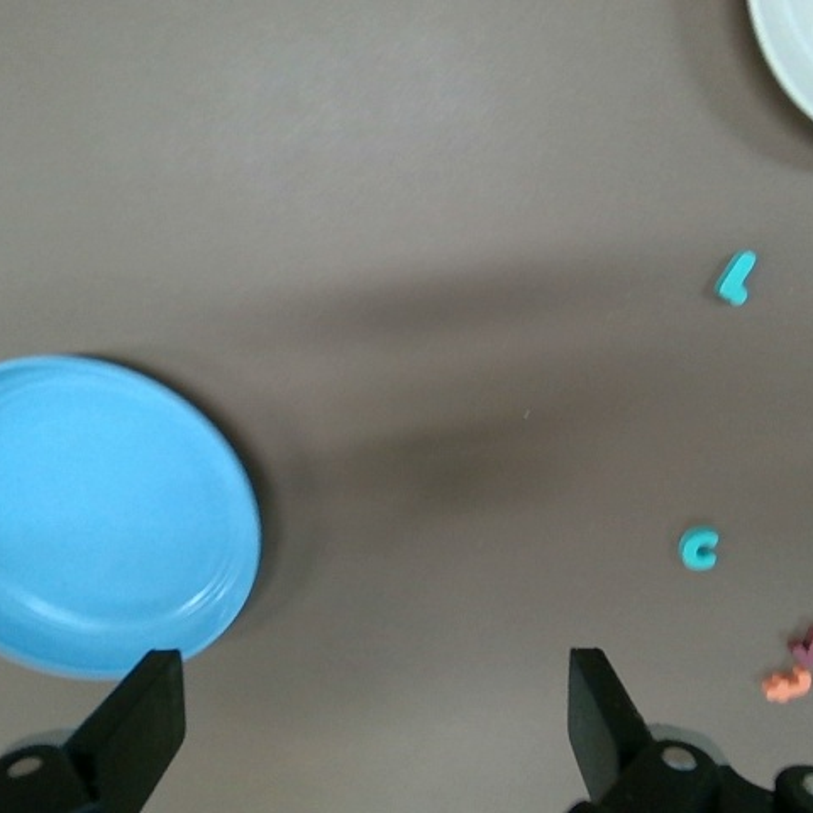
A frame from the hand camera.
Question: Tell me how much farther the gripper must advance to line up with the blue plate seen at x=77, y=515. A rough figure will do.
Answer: Approx. 21 centimeters.

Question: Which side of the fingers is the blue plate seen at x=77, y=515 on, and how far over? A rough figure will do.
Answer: 19 centimeters to the left.

